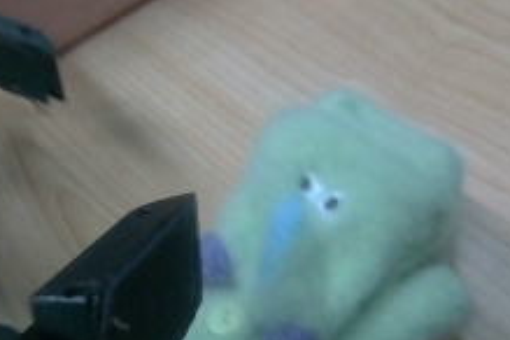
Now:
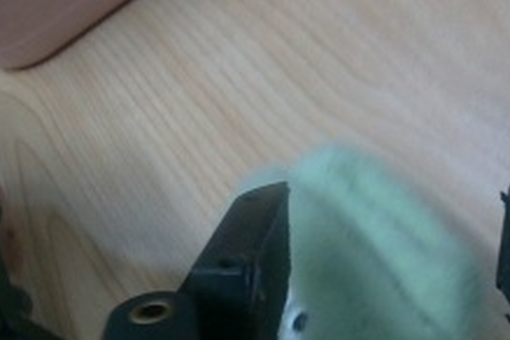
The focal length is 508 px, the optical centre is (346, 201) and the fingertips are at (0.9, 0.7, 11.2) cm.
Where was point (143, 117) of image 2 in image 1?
[142, 110]
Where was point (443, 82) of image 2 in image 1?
[400, 72]
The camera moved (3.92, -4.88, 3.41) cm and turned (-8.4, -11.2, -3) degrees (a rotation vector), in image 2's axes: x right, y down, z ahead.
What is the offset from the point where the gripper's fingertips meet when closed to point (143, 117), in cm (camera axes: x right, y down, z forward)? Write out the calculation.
In image 1: (142, 110)
Lens distortion: small
With the camera's turn undone = (142, 110) rotated by (8.4, 11.2, 3) degrees = (252, 30)
Disparity in x = 252 − 143 = 109 px
Pixels from centre = 252 − 346 = -94 px
Depth = (focal length × move right − pixels from centre × move ahead) ÷ disparity = (508 × 3.92 − (-94) × 3.41) ÷ 109 = (1991.36 − (-320.54)) ÷ 109 = 2311.9 ÷ 109 = 21.2 cm
Right of the camera = (x − centre x) × depth ÷ focal length = (143 − 346) × 21.2 ÷ 508 = -8.5 cm
Down from the camera = (y − centre y) × depth ÷ focal length = (117 − 201) × 21.2 ÷ 508 = -3.5 cm
Offset = (right, down, depth) − fingertips = (-8.5, -3.5, 21.2) − (0.9, 0.7, 11.2) = (-9.4, -4.2, 10.0) cm
Would closing now pinch that exact spot? no
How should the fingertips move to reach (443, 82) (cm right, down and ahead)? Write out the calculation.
In image 1: (400, 72)
Lens distortion: small
With the camera's turn undone = (400, 72) rotated by (8.4, 11.2, 3) degrees = (519, -13)
Disparity in y = -13 − 82 = -95 px
Pixels from centre = -13 − 201 = -214 px
Depth = (focal length × move down − pixels from centre × move ahead) ÷ disparity = (508 × (-4.88) − (-214) × 3.41) ÷ (-95) = (-2479.04 − (-729.74)) ÷ (-95) = -1749.3 ÷ (-95) = 18.4 cm
Right of the camera = (x − centre x) × depth ÷ focal length = (443 − 346) × 18.4 ÷ 508 = 3.5 cm
Down from the camera = (y − centre y) × depth ÷ focal length = (82 − 201) × 18.4 ÷ 508 = -4.3 cm
Offset = (right, down, depth) − fingertips = (3.5, -4.3, 18.4) − (0.9, 0.7, 11.2) = (2.6, -5.0, 7.2) cm
Would closing now pinch that exact spot? no
